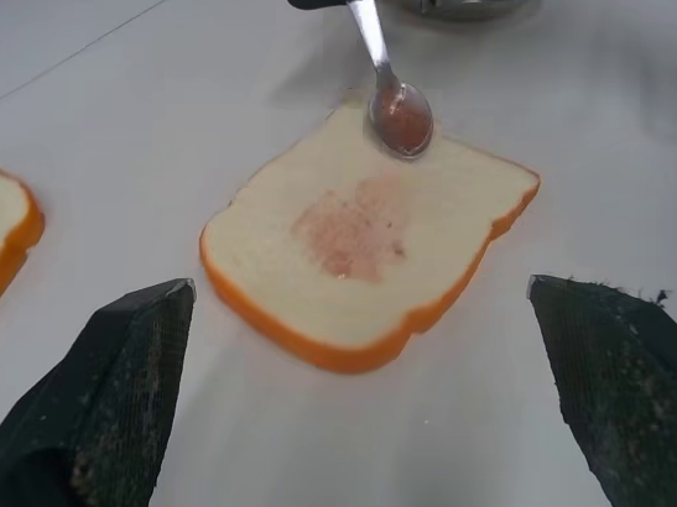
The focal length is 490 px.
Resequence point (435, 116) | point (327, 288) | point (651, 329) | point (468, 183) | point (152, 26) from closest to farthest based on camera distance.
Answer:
point (651, 329)
point (327, 288)
point (468, 183)
point (435, 116)
point (152, 26)

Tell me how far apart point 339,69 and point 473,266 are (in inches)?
6.63

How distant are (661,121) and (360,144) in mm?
169

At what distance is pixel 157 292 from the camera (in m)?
0.088

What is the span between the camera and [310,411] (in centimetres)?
16.4

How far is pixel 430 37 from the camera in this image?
0.330 meters

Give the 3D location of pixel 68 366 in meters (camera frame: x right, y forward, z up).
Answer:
(-0.036, 0.064, -0.015)

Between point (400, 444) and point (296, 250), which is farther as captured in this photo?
point (296, 250)

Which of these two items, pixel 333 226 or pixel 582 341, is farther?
pixel 333 226

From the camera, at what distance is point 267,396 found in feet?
0.547

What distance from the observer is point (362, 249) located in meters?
0.199

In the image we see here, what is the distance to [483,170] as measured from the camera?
0.234 m

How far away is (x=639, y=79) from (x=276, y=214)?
0.243m

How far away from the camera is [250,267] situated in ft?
0.635

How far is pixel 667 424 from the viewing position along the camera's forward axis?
6.4 cm

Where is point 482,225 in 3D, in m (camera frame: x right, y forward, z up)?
(0.060, 0.209, 0.012)

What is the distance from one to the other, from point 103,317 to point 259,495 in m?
0.096

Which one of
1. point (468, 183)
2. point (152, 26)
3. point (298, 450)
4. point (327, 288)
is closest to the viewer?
point (298, 450)

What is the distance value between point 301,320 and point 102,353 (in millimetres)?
112

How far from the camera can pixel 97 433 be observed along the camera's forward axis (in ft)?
0.196

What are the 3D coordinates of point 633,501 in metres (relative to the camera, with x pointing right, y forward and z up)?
(0.042, 0.070, -0.035)

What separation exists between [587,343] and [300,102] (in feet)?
0.763

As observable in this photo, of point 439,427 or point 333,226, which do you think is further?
point 333,226
